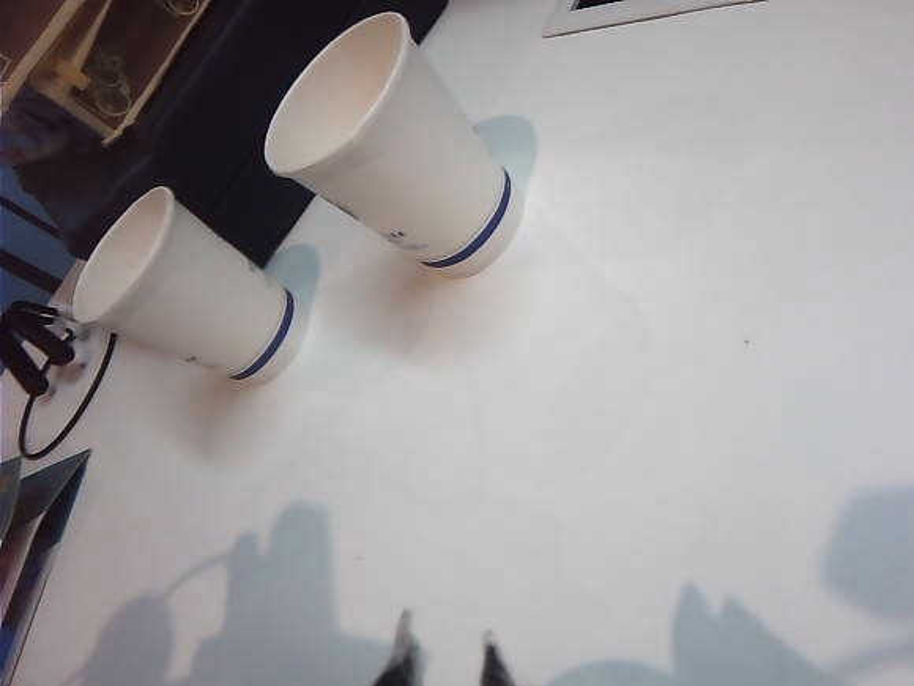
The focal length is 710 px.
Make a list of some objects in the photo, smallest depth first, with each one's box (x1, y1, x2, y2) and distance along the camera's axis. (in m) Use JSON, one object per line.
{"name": "white paper cup", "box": [265, 13, 522, 274], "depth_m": 0.239}
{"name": "white paper cup", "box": [72, 186, 306, 382], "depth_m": 0.307}
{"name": "black clamp", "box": [0, 301, 74, 397], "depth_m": 0.529}

